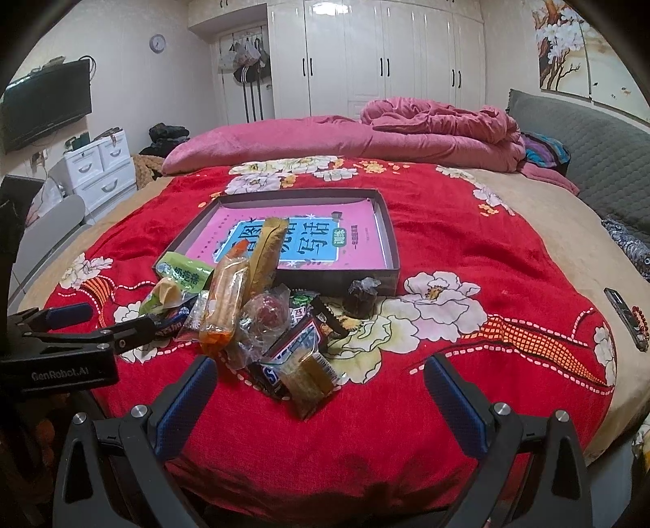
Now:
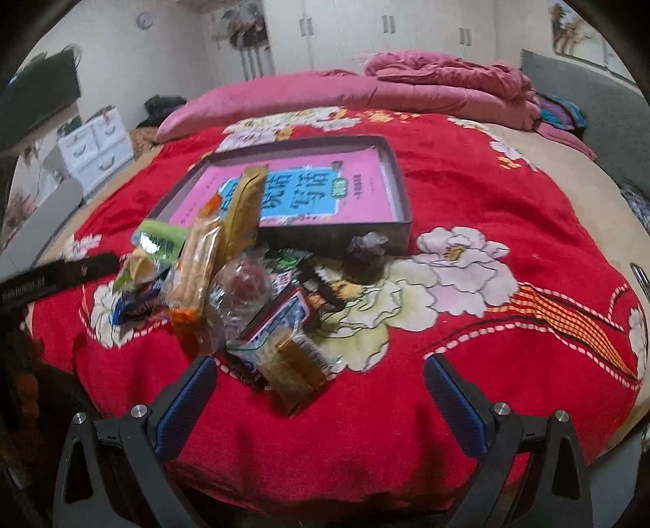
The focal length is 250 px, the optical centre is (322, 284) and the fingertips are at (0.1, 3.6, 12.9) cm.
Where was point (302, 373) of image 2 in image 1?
[317, 382]
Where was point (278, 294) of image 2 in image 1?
[296, 323]
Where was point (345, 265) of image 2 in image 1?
[346, 304]
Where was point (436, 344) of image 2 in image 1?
[419, 363]
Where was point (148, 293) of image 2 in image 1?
[174, 317]
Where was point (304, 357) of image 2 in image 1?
[320, 370]
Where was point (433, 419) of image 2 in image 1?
[424, 423]
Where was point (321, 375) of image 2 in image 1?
[331, 385]
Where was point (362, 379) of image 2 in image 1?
[362, 389]
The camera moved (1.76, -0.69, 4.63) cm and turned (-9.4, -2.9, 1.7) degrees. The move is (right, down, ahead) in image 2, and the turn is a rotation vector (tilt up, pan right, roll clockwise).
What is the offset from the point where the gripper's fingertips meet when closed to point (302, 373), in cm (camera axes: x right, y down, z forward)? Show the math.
Match in image 1: (317, 382)
Lens distortion: too large to triangulate
Depth: about 13.2 cm
Right of the camera: about -1.1 cm
Down from the camera: about 4.9 cm
From the fingertips = (right, down, depth) - fingertips = (-1.1, 4.9, 13.2) - (0.1, 3.6, 12.9) = (-1.2, 1.3, 0.3) cm
Is that point where the fingertips would close? maybe
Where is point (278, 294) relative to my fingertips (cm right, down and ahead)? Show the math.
Match in image 1: (296, 323)
Lens distortion: small
Without the rotation = (296, 323) rotated by (9.4, 2.9, -1.7) degrees = (310, 282)
Disparity in x = 310 - 278 = 32 px
Pixels from centre = 310 - 322 = -12 px
Depth = (focal length * move right - pixels from centre * move ahead) / disparity = (250 * 1.76 - (-12) * 4.63) / 32 = (440 - (-55.56)) / 32 = 495.56 / 32 = 15.5 cm
Right of the camera = (x - centre x) * depth / focal length = (278 - 322) * 15.5 / 250 = -2.7 cm
Down from the camera = (y - centre y) * depth / focal length = (294 - 284) * 15.5 / 250 = 0.6 cm
From the fingertips = (right, down, depth) - fingertips = (-2.7, 0.6, 15.5) - (0.1, 3.6, 12.9) = (-2.8, -3.0, 2.6) cm
Is that point where the fingertips would close? no
